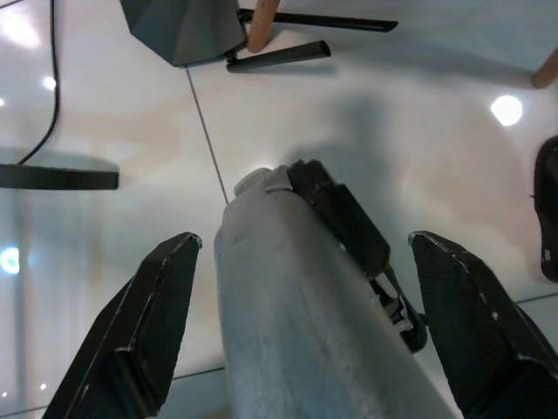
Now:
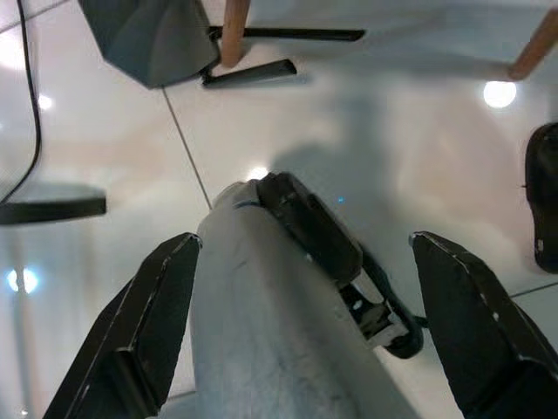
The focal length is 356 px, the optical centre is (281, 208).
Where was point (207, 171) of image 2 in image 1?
[223, 154]
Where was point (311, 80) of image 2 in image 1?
[336, 71]
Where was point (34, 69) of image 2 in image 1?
[59, 41]
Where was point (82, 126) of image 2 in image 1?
[101, 99]
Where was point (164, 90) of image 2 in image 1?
[187, 70]
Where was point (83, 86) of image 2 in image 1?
[106, 60]
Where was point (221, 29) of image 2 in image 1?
[251, 11]
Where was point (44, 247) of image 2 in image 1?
[52, 218]
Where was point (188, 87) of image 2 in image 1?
[212, 69]
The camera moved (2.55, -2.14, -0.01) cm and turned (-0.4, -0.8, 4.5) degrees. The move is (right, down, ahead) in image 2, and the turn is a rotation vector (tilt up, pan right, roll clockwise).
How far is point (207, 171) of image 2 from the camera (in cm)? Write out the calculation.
Match in image 1: (223, 154)
Lens distortion: small
Without the rotation = (223, 154) rotated by (0.4, 0.8, -4.5) degrees = (224, 156)
Disparity in x = 224 - 207 = 17 px
Pixels from centre = 224 - 281 = -57 px
Depth = (focal length * move right - pixels from centre * move ahead) / disparity = (356 * 2.55 - (-57) * (-0.01)) / 17 = (907.8 - 0.57) / 17 = 907.23 / 17 = 53.4 cm
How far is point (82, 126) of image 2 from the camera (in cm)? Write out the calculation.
Match in image 1: (101, 99)
Lens distortion: small
Without the rotation = (101, 99) rotated by (0.4, 0.8, -4.5) degrees = (99, 111)
Disparity in x = 99 - 82 = 17 px
Pixels from centre = 99 - 281 = -182 px
Depth = (focal length * move right - pixels from centre * move ahead) / disparity = (356 * 2.55 - (-182) * (-0.01)) / 17 = (907.8 - 1.82) / 17 = 905.98 / 17 = 53.3 cm
